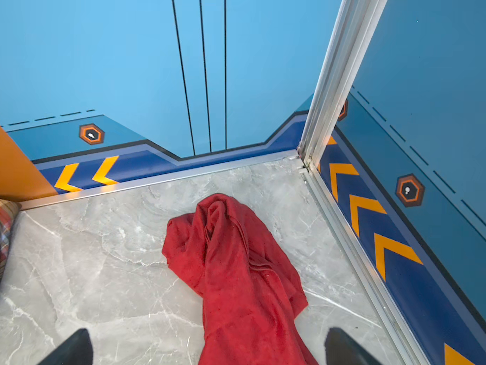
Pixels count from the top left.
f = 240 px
1. please estimate depth for the hexagon emblem seen at x=409, y=187
Report lengths in m. No need to be exact. Reply in plain English.
The estimated depth of the hexagon emblem seen at x=409, y=187 from the camera is 0.34 meters.
2. If you want to line up with the hexagon emblem seen at x=409, y=187, is it a left or a right move? Reply in plain English.
Horizontally, the hexagon emblem seen at x=409, y=187 is offset from the gripper to the right.
